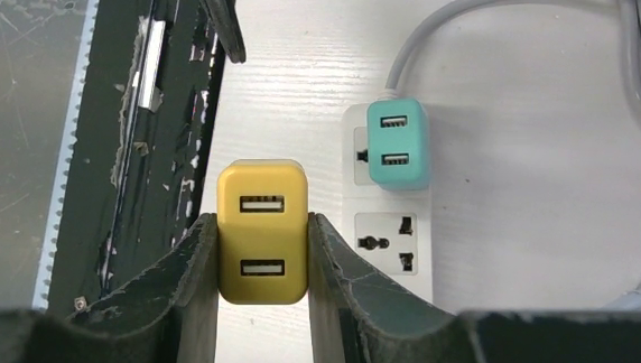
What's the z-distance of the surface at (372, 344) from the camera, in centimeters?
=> It's 5.7 cm away.
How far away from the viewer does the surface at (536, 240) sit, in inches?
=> 11.2 in from the camera.
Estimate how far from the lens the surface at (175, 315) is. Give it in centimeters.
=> I'd estimate 7.3 cm.
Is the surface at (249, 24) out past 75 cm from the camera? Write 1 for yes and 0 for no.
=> 0
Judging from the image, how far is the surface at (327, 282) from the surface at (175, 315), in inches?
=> They're about 1.2 in apart.
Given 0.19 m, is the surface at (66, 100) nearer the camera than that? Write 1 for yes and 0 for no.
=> 0
